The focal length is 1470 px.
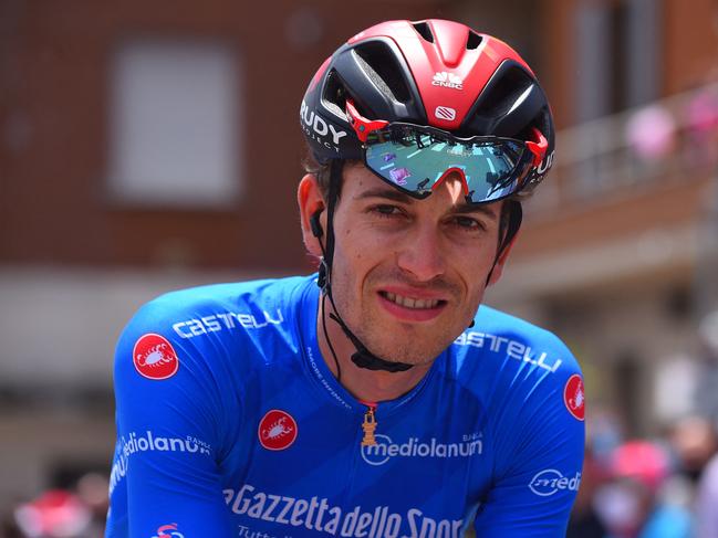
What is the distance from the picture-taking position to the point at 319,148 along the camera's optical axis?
354 cm

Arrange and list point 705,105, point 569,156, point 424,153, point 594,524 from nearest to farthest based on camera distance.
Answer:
point 424,153
point 594,524
point 705,105
point 569,156

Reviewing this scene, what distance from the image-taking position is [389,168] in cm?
335

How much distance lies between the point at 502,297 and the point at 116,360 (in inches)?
613

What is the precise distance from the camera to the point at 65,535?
10.7m

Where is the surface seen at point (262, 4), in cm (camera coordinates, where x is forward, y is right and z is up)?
(2106, -138, 380)

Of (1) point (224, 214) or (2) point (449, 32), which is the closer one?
(2) point (449, 32)

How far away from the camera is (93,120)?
20.1m

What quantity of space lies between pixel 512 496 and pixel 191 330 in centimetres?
89

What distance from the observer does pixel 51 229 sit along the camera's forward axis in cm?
2039

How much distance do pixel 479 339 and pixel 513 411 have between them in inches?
9.9

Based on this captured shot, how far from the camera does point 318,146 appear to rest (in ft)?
11.6

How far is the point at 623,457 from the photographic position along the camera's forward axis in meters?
8.84

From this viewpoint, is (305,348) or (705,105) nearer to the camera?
(305,348)

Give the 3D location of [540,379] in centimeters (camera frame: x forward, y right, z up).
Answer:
(372, 46, -28)

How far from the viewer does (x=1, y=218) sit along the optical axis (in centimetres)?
2019

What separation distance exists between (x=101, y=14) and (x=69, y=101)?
4.23 ft

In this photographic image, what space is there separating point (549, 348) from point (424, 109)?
31.8 inches

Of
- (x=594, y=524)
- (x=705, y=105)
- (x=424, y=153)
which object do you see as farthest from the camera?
(x=705, y=105)

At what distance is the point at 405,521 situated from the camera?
12.0 ft

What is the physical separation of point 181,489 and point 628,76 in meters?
15.7

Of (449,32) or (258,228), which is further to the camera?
(258,228)

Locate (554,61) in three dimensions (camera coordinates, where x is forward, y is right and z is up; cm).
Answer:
(2016, 269, 286)
